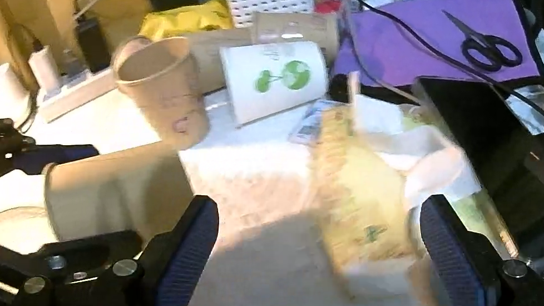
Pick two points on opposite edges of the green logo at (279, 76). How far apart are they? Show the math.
True span ≈ 4.4 cm
Opposite edges: (257, 78), (310, 74)
Span in the image = √((310 − 257)² + (78 − 74)²) = 53 px
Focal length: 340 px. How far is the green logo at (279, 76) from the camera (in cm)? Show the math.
Distance from the camera = focal length × true span ÷ span in the image = 340 × 4.4 ÷ 53 = 28.2 cm
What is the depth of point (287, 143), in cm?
28.2
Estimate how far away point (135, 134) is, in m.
0.319
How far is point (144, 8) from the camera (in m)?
0.425
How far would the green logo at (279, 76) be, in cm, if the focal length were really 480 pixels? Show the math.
Distance from the camera = focal length × true span ÷ span in the image = 480 × 4.4 ÷ 53 = 39.8 cm
